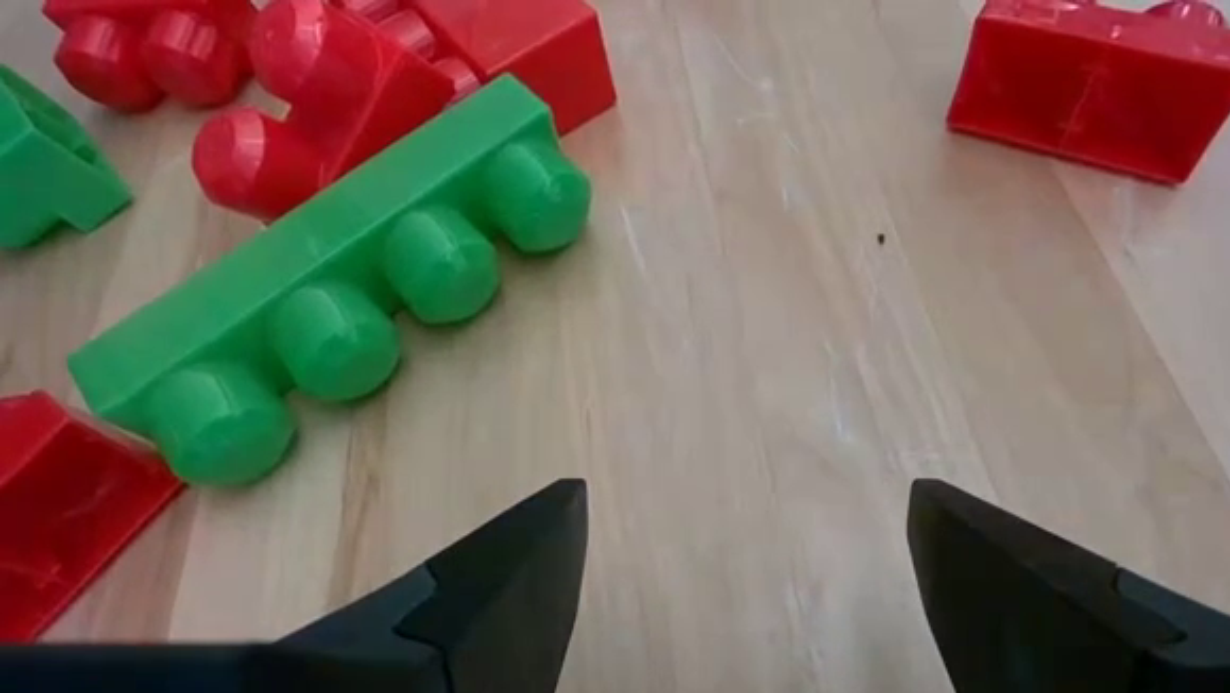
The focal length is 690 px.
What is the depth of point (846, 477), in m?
0.156
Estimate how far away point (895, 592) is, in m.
0.143
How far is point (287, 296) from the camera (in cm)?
16.5
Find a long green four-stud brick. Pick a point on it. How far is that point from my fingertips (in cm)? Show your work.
Where the fingertips would meet: pixel (751, 505), depth ≈ 10.9 cm
Long green four-stud brick: pixel (330, 309), depth ≈ 16.5 cm
Forward = object depth − fingertip depth = 16.5 − 10.9 = 5.6 cm
Right of the fingertips ≈ -9.5 cm
Down from the fingertips ≈ -3.7 cm
Straight-line distance = √(forward² + right² + down²) = √(5.6² + (-9.5)² + (-3.7)²) = 11.6 cm
